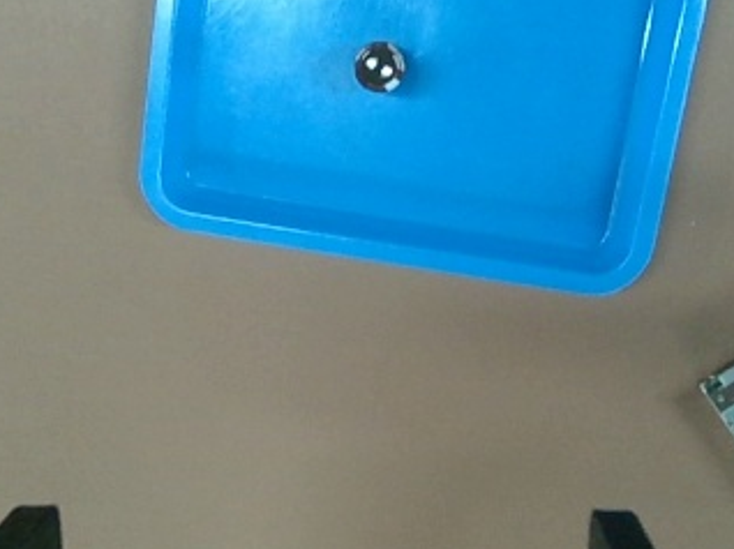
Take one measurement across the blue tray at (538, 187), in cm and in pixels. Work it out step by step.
Real size ≈ 33.5 cm
Edge pixels: (156, 6), (689, 91)
Size in the image = √((689 − 156)² + (91 − 6)²) = 540 px
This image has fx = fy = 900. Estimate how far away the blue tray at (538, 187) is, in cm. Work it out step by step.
Depth = focal length × real size / size in the image = 900 × 33.5 / 540 = 55.8 cm
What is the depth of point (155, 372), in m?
0.63
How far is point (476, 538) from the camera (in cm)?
64.8
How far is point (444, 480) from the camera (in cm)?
64.0
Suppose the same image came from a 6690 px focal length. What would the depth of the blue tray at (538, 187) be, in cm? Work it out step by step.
Depth = focal length × real size / size in the image = 6690 × 33.5 / 540 = 415.0 cm
